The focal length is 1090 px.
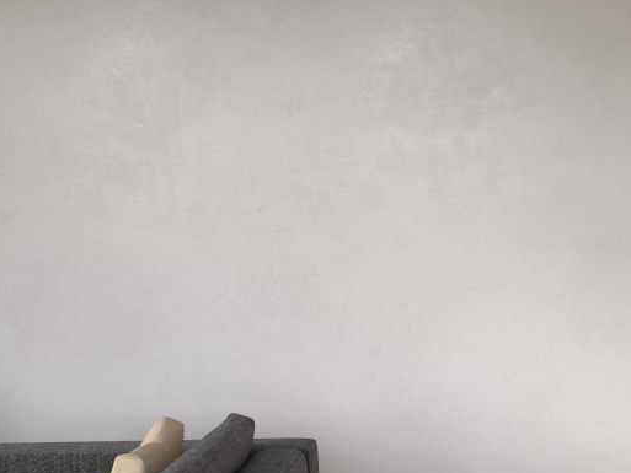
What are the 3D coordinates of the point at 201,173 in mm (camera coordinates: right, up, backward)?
(-520, 287, -5004)

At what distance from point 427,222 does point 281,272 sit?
70 centimetres

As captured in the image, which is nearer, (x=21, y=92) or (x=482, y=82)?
(x=482, y=82)

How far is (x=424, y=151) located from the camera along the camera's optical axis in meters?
4.85

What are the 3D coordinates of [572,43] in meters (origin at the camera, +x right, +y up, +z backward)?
(1.13, 0.85, -4.74)

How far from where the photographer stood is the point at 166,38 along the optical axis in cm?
501

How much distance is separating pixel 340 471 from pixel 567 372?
43.8 inches

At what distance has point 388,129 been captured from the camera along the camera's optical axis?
4868 mm

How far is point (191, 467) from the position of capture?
308 centimetres

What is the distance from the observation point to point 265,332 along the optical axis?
498 centimetres

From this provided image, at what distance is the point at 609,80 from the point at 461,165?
745 millimetres

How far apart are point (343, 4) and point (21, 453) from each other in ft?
7.71

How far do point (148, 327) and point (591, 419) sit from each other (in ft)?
6.68

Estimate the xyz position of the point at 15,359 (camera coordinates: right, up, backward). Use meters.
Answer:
(-1.39, -0.57, -5.16)

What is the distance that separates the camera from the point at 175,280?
16.5 feet

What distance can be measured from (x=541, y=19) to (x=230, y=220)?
65.4 inches

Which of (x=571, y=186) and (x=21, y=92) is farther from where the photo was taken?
(x=21, y=92)

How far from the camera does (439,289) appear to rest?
15.9 feet

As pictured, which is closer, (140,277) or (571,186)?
(571,186)

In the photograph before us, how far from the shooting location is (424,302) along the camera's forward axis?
4864 mm

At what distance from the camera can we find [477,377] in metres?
4.84
